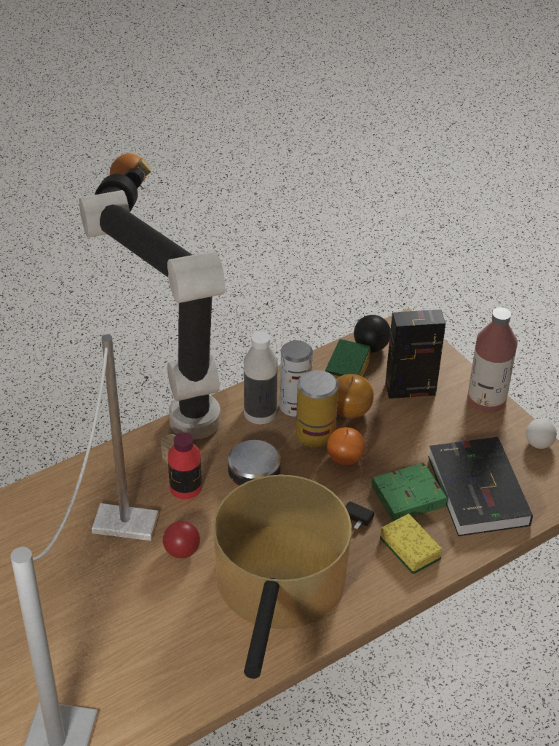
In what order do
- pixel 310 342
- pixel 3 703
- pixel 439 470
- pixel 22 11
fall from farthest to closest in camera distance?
pixel 22 11, pixel 310 342, pixel 439 470, pixel 3 703

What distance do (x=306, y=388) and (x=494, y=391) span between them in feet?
1.101

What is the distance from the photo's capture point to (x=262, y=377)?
2092 millimetres

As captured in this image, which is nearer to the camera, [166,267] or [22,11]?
[166,267]

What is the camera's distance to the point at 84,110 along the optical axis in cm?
421.4

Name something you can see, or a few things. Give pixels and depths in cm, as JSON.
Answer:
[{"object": "bottle", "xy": [260, 380], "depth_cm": 209.8}, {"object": "pot", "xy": [282, 548], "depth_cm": 196.7}]

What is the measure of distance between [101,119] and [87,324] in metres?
1.015

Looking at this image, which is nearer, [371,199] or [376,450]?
[376,450]

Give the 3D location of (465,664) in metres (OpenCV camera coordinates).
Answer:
(0.387, 0.605, 2.671)

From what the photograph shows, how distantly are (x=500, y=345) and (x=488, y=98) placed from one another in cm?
239.9

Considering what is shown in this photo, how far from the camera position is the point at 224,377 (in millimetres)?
3294

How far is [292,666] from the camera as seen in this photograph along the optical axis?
1816mm

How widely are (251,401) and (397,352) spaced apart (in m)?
0.256

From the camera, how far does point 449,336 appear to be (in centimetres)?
342.4

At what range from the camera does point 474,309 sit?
3507 mm

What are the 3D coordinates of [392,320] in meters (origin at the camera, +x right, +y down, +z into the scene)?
(0.188, -0.088, 2.131)

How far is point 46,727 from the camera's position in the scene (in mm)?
1671

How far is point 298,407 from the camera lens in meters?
2.086
